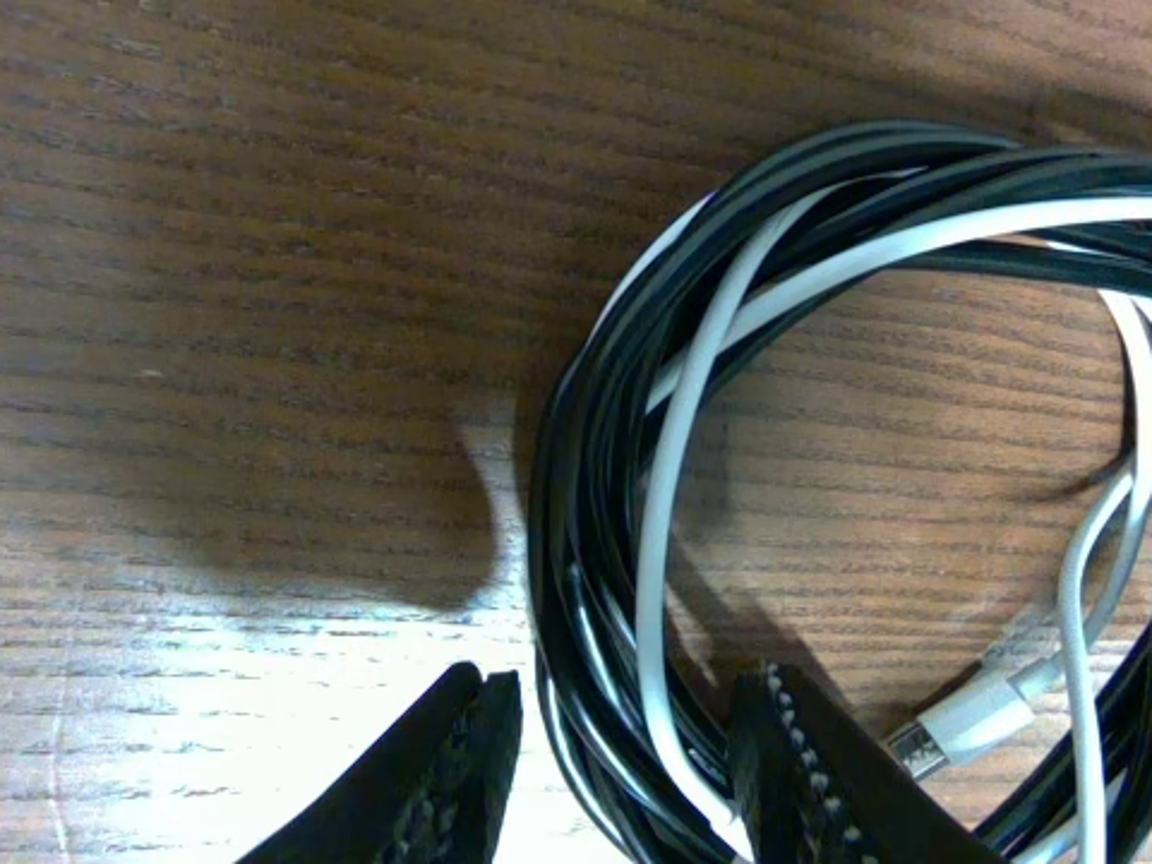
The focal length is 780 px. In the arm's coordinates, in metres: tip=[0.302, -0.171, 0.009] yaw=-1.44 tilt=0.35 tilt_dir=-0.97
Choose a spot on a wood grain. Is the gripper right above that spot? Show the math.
Wood grain: at (250, 226)
Where the gripper would land: (608, 684)
Gap right in the image ≈ -0.037 m
Gap up in the image ≈ 0.056 m
Image right, in the arm's axes = (cos(yaw), sin(yaw)) = (cos(-1.44), sin(-1.44)) = (0.130, -0.991)
Image up, in the arm's axes = (-sin(yaw), cos(yaw)) = (0.991, 0.130)
Move = gap right × image right + gap up × image up = -0.037 × (0.130, -0.991) + 0.056 × (0.991, 0.130) = (0.051, 0.044) m
New position = tip + move = (0.302, -0.171) + (0.051, 0.044) = (0.353, -0.127) m
Length of the move = √(0.051² + 0.044²) = 0.067 m
Lined up (within 0.02 m)? 0.067 ≥ 0.02, so no
